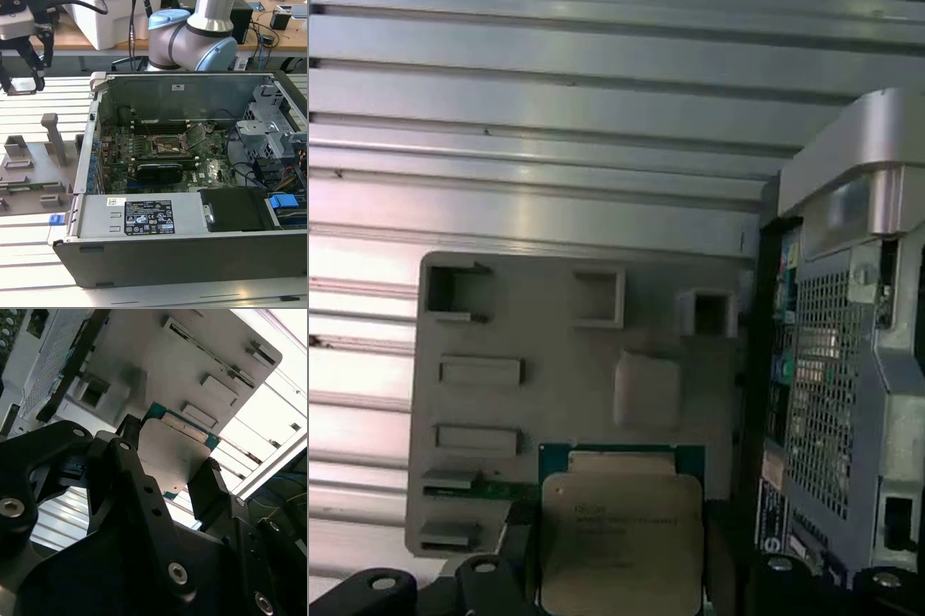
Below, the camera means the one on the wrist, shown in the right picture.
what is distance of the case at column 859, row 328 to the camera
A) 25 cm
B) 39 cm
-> A) 25 cm
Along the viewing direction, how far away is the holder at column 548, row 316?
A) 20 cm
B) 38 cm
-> B) 38 cm
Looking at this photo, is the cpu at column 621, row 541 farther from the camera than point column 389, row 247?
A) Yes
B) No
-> B) No
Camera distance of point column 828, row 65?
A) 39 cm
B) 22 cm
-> A) 39 cm
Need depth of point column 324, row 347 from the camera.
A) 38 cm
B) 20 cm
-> A) 38 cm
